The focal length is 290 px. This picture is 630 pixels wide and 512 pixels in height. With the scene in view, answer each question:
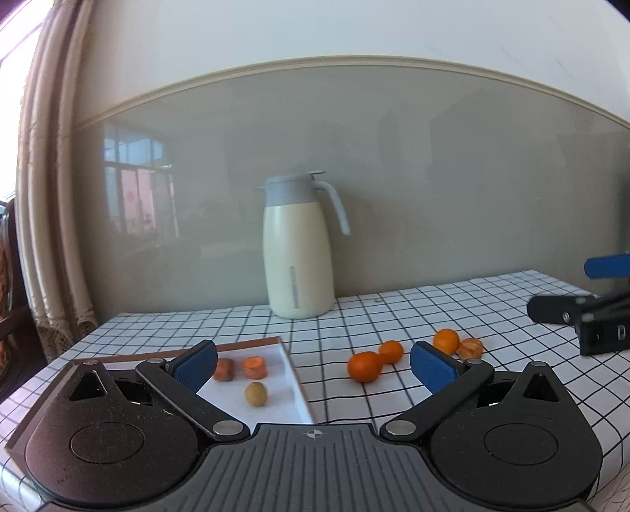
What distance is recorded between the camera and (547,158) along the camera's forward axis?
0.622 metres

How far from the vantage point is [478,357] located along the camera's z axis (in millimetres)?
341

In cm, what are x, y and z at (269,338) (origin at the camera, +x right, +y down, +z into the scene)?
(-6.2, 9.0, 39.1)

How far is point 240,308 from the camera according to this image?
65.1 cm

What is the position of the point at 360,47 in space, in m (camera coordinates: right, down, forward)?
(0.113, -0.559, 0.571)

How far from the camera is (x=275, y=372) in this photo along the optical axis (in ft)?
1.244

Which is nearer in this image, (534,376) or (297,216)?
(534,376)

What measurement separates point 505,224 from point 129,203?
0.979 m

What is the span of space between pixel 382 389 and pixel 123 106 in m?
0.865

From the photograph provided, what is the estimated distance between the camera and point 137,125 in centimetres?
58.5

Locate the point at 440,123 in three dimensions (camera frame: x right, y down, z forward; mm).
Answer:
(306, -362, 607)

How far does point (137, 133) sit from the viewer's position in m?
0.590

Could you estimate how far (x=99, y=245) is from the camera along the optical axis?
642mm

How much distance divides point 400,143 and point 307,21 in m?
0.413

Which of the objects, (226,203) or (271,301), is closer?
(271,301)

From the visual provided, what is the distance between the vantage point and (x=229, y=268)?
0.666 m

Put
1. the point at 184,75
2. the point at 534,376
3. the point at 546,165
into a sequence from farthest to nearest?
the point at 546,165
the point at 184,75
the point at 534,376

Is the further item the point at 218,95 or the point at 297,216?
the point at 218,95

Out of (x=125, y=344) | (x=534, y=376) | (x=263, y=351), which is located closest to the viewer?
(x=534, y=376)

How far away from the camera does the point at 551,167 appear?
628mm

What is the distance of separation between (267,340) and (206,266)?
0.351 meters

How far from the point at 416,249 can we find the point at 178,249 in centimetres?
56.9

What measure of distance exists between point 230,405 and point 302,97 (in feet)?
2.053
